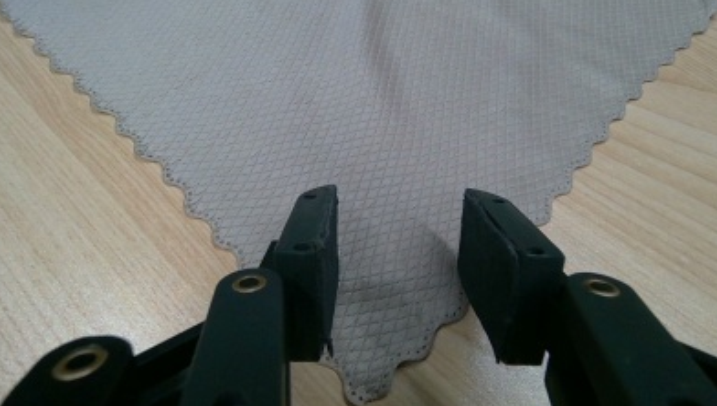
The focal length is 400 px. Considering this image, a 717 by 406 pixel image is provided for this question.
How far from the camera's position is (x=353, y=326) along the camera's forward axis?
0.333 feet

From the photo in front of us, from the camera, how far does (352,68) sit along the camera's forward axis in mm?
148

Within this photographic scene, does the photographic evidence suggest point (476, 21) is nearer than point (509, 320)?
No

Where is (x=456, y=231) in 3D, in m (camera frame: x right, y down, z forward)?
(0.029, 0.008, 0.115)

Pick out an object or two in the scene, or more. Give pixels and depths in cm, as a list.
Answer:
- grey cloth (364, 106): 13.8 cm
- wooden table (63, 255): 11.1 cm

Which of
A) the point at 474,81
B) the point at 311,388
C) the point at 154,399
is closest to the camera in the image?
the point at 154,399

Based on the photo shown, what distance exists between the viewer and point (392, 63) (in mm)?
150

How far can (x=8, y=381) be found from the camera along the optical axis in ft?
0.313

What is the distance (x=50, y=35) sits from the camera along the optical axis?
0.514ft

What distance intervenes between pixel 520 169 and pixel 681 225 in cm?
4.9

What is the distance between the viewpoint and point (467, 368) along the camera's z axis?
96mm

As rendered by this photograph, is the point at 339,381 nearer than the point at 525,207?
Yes

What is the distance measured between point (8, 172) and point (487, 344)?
151 millimetres

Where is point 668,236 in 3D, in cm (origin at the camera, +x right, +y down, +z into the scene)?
(9.2, 1.0, 11.4)

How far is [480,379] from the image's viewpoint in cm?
9.5

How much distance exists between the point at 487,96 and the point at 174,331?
4.87 inches

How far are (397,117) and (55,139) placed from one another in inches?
4.44

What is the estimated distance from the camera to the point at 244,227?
115 millimetres
